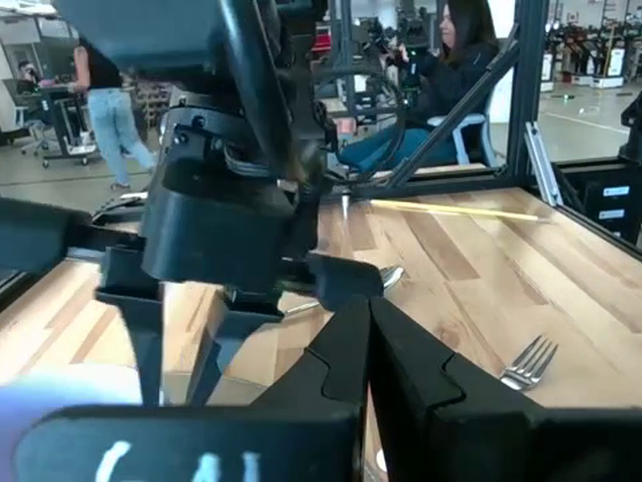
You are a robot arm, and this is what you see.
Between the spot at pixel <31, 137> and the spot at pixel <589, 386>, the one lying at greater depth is the spot at pixel <31, 137>.
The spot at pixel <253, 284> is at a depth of 6 inches.
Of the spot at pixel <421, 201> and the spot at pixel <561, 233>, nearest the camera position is the spot at pixel <561, 233>.
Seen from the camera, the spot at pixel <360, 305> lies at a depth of 4 inches.
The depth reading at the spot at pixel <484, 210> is 25 inches.
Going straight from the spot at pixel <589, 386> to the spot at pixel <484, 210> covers 15 inches.
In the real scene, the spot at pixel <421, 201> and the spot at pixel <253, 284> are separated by 23 inches, point to point.
